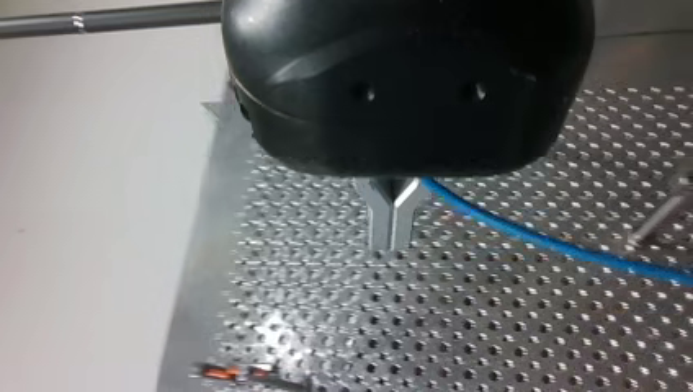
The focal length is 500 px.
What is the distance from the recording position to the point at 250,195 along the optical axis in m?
0.50

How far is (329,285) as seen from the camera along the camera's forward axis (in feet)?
1.49

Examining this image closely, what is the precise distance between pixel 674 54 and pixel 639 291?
247 mm

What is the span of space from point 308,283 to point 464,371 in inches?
6.13

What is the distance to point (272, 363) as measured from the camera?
1.423 feet

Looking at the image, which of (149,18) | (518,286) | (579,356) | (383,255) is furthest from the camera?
(149,18)

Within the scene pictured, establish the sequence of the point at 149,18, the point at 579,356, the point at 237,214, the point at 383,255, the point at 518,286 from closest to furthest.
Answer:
the point at 579,356
the point at 518,286
the point at 383,255
the point at 237,214
the point at 149,18

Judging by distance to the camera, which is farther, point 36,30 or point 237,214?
point 36,30

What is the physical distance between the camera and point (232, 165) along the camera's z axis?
522 millimetres

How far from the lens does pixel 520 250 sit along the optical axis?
0.43m

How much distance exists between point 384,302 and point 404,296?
18mm

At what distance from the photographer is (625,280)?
16.19 inches

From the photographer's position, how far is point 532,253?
43.2 centimetres

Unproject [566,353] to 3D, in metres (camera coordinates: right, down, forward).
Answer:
(0.171, 0.113, 0.397)

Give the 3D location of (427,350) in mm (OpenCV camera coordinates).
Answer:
(63, 116, 415)

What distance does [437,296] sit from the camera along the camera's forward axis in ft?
1.42

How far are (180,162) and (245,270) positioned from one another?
0.561ft

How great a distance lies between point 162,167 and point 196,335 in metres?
0.21

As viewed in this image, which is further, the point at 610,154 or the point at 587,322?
the point at 610,154

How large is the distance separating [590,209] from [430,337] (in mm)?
180

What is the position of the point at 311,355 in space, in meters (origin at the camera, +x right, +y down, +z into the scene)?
(-0.035, 0.125, 0.432)

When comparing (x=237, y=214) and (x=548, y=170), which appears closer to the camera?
(x=548, y=170)

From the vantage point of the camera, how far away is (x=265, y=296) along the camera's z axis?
0.46 m
